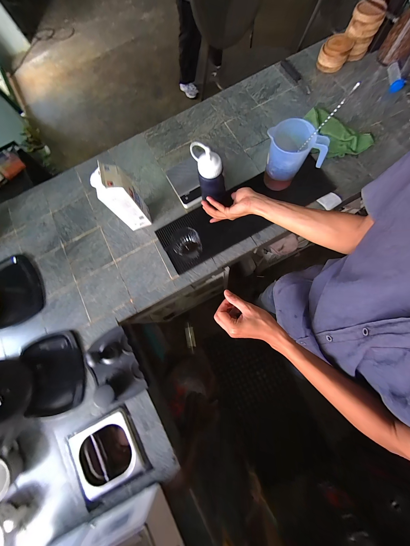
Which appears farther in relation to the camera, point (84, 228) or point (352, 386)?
point (84, 228)

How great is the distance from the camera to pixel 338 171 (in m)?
0.65

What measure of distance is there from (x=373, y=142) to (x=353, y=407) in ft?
2.65

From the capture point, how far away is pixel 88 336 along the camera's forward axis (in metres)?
0.61

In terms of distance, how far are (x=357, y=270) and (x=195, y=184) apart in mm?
529

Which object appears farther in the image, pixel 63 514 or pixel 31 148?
pixel 31 148

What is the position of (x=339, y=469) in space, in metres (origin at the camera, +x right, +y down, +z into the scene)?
(0.749, 1.094, 1.076)

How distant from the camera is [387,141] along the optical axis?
671 mm

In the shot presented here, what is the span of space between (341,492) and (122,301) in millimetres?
1499

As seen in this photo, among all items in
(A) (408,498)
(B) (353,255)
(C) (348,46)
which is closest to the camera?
(B) (353,255)

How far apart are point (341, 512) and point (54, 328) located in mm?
1563

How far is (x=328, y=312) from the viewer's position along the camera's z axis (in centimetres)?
38.0

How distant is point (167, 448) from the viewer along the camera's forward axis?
1.731 ft

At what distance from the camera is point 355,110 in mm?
684

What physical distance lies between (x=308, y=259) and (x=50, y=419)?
4.993 feet

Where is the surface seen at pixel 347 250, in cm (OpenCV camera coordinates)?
(32.9, -5.1, 44.7)

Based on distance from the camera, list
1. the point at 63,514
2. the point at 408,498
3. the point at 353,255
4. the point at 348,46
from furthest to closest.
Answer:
1. the point at 408,498
2. the point at 348,46
3. the point at 63,514
4. the point at 353,255

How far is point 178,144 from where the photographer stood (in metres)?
0.74

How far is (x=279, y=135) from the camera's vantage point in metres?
0.53

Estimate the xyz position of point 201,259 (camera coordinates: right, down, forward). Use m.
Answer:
(-0.012, -0.044, 0.635)

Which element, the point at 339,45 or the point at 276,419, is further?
the point at 276,419

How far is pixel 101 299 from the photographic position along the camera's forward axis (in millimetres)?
633

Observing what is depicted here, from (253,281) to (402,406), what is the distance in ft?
4.13
